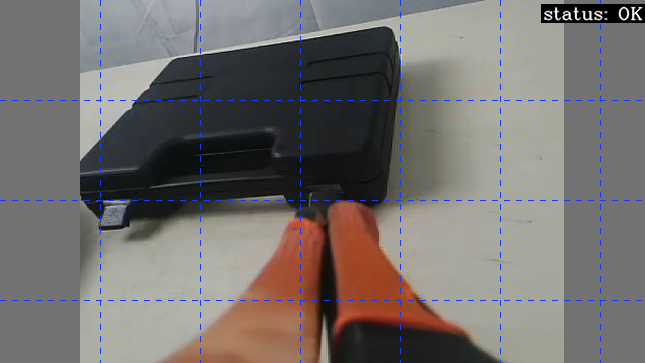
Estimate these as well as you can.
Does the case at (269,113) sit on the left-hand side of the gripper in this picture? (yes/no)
Yes
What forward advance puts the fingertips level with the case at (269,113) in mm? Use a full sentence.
Only counting the approach direction, the case at (269,113) is forward of the fingertip plane by 311 mm.
